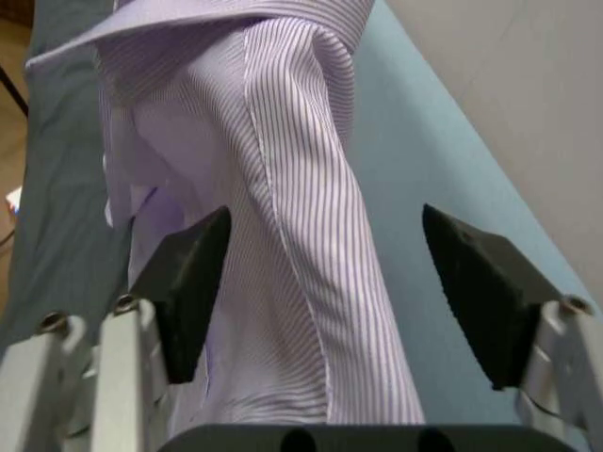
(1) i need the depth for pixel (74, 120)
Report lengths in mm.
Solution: I'd estimate 633 mm.
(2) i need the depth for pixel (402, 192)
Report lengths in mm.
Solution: I'd estimate 598 mm.
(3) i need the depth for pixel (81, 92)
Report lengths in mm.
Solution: I'd estimate 663 mm.
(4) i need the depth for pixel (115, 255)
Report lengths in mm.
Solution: I'd estimate 533 mm.
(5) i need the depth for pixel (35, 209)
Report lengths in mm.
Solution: I'd estimate 539 mm.
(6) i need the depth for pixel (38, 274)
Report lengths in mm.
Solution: I'd estimate 490 mm.
